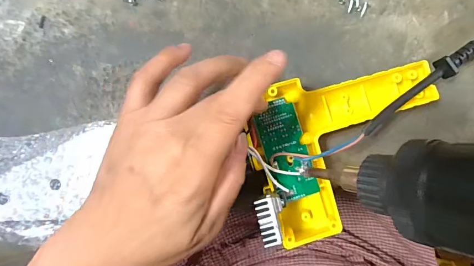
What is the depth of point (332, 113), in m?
0.219
